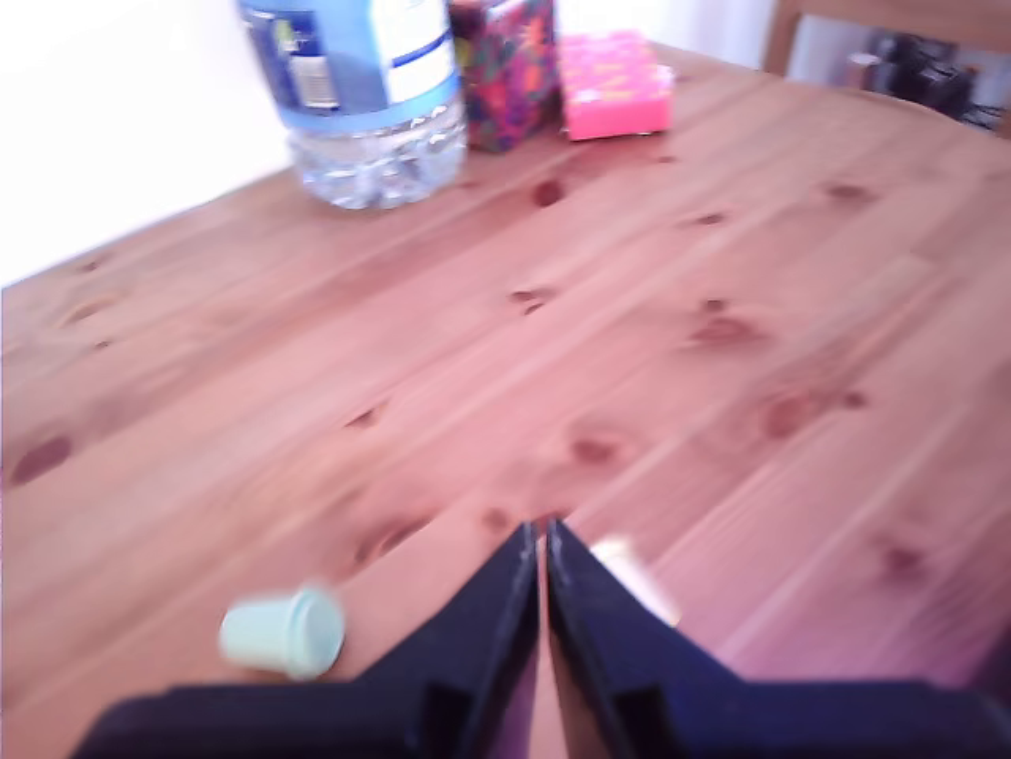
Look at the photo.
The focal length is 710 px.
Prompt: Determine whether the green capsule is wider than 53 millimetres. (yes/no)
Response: no

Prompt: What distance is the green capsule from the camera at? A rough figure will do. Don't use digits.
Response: two hundred ninety-two millimetres

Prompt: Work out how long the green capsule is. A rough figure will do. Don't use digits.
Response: fifty-two millimetres

